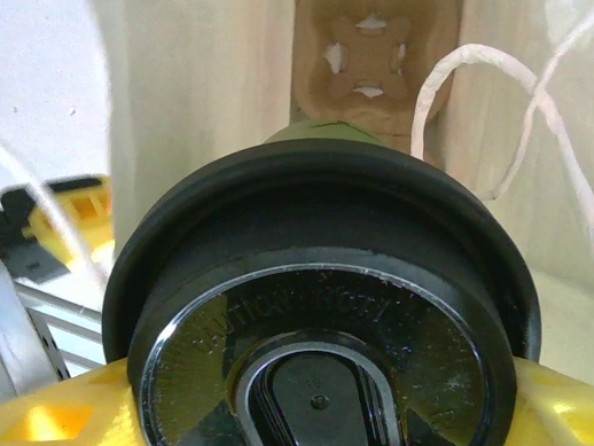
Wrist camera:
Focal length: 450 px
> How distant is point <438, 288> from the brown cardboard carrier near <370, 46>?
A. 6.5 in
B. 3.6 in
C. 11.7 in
C.
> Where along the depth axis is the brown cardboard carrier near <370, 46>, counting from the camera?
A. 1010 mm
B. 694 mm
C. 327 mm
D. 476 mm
C.
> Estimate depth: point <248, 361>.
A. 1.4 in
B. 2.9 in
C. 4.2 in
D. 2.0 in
B.
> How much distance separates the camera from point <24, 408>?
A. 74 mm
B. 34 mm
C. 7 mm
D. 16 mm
A.
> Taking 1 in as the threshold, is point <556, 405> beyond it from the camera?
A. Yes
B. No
A.
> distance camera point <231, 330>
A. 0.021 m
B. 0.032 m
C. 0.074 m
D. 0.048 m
C.
